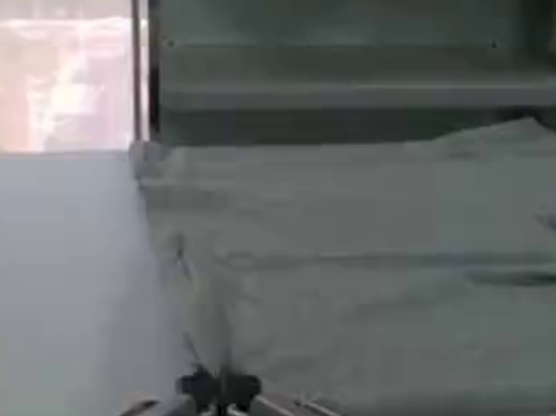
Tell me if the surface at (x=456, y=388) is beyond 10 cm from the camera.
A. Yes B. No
A
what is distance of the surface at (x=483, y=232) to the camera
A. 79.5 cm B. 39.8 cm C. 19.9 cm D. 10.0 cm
B
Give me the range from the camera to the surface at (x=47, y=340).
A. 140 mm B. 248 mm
B
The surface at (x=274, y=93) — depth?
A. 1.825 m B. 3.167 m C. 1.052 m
C
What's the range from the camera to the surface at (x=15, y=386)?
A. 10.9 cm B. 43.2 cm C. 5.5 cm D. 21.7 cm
D
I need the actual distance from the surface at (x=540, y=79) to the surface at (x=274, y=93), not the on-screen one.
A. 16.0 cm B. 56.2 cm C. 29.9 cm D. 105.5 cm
B
